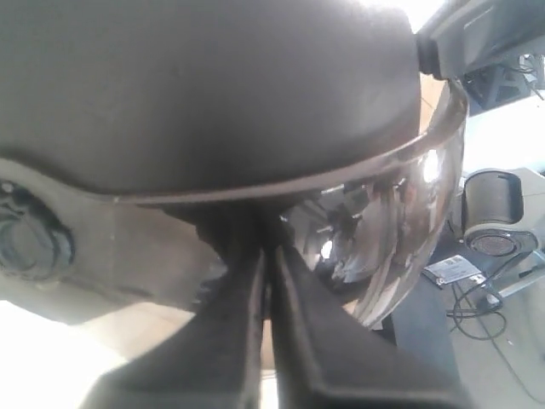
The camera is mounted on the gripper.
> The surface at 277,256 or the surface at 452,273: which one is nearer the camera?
the surface at 277,256
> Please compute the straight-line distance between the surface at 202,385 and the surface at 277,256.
5.7 cm
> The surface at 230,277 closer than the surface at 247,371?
no
